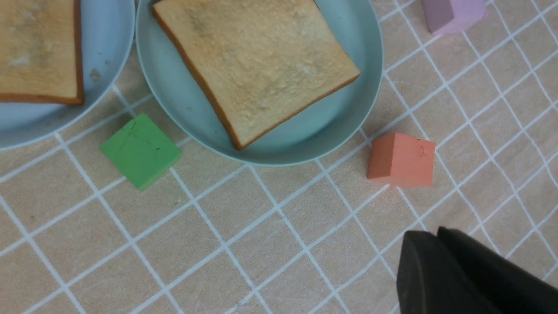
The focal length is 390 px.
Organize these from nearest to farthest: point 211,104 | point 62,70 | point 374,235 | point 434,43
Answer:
point 62,70 → point 211,104 → point 374,235 → point 434,43

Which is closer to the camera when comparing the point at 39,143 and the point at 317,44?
the point at 39,143

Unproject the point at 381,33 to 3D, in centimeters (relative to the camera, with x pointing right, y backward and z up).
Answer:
(8.0, -31.7, 10.3)

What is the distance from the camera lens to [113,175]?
270 millimetres

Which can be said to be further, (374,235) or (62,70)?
(374,235)

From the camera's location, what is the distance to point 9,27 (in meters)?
0.24

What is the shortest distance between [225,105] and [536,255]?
31.2cm

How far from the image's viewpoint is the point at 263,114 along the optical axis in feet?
0.94

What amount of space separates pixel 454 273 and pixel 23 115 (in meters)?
0.27

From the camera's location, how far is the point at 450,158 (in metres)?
0.35

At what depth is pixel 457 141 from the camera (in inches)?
13.89

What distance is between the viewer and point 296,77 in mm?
296

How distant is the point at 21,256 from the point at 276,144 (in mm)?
185

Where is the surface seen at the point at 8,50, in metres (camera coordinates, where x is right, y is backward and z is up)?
(-0.167, -0.241, 0.068)

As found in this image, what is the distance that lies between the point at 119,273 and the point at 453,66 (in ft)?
1.07

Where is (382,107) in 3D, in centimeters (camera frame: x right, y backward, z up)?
(8.7, -33.7, 4.7)

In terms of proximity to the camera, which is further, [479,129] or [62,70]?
[479,129]

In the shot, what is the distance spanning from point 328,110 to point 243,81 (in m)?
0.08

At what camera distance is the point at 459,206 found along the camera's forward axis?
0.34m

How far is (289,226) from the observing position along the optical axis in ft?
0.98

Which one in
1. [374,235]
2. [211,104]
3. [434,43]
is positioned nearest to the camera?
[211,104]

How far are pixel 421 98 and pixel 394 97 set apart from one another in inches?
1.04

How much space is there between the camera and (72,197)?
0.858 feet
